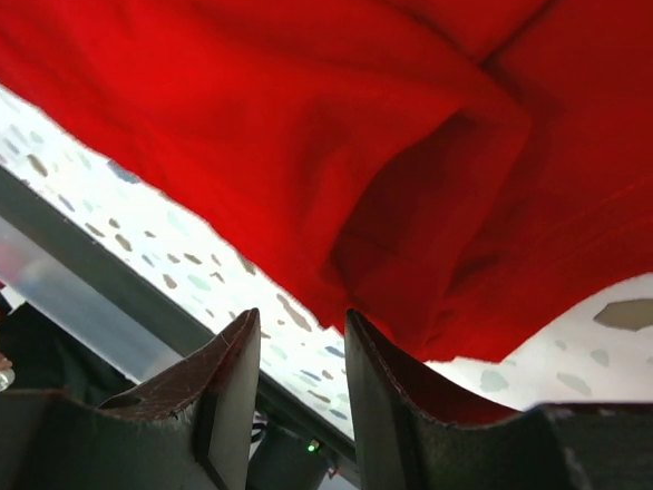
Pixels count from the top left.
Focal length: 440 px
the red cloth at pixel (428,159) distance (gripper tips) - 71 millimeters
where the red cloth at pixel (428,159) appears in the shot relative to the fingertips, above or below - above
